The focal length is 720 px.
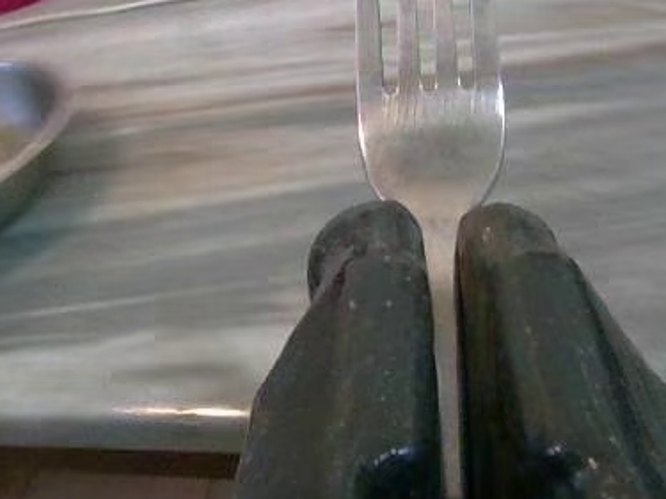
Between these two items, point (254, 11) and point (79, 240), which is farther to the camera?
point (254, 11)

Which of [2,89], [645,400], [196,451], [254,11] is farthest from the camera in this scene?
[254,11]

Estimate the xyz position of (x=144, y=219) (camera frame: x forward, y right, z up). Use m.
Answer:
(0.273, -0.070, 0.012)

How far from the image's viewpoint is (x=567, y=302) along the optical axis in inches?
2.75

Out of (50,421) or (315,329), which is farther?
(50,421)

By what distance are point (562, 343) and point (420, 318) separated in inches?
0.54

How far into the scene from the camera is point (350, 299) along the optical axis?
0.074m

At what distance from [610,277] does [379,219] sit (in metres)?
0.140

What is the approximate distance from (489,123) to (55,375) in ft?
0.512

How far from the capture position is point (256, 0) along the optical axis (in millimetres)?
445

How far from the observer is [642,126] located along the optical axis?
10.71 inches

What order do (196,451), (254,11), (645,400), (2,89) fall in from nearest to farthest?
(645,400), (196,451), (2,89), (254,11)

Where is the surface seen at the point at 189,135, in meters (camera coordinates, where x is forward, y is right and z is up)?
(0.319, -0.063, 0.050)

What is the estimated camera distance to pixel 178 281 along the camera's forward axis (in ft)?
0.793

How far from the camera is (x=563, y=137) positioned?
0.275 m

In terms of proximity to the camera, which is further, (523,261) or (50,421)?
(50,421)

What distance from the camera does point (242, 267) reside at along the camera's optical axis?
0.242 metres

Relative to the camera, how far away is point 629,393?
0.062 metres

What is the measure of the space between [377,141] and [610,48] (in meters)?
0.252

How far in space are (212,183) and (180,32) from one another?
0.172m

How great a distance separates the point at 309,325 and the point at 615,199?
0.638ft

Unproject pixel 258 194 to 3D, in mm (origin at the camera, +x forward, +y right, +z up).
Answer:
(275, -28, 21)

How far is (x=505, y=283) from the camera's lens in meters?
0.074
